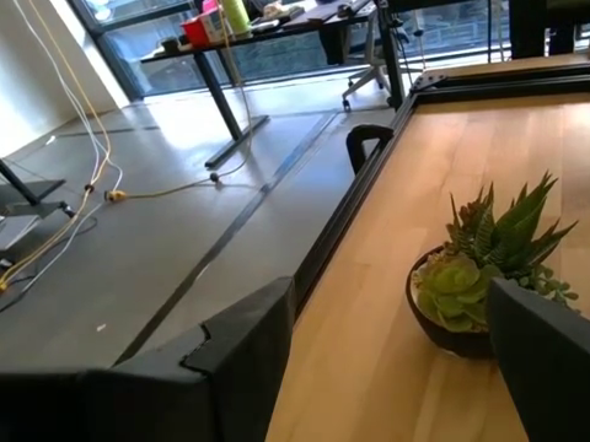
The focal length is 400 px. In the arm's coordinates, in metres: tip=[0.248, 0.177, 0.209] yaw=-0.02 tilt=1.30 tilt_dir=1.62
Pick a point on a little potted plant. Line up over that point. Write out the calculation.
Little potted plant: at (479, 275)
Going straight down, the gripper lands: below the image
Gap right in the image: about 0.048 m
Gap up in the image: about 0.141 m
Image right, in the arm's axes = (cos(yaw), sin(yaw)) = (cos(-0.02), sin(-0.02)) = (1.000, -0.020)
Image up, in the arm's axes = (-sin(yaw), cos(yaw)) = (0.020, 1.000)
Move = gap right * image right + gap up * image up = 0.048 * (1.000, -0.020) + 0.141 * (0.020, 1.000) = (0.051, 0.140) m
New position = tip + move = (0.248, 0.177) + (0.051, 0.140) = (0.299, 0.317) m
Distance to move = sqrt(0.051^2 + 0.140^2) = 0.149 m
Lined up before the move (within 0.02 m)? 0.149 >= 0.02, so no
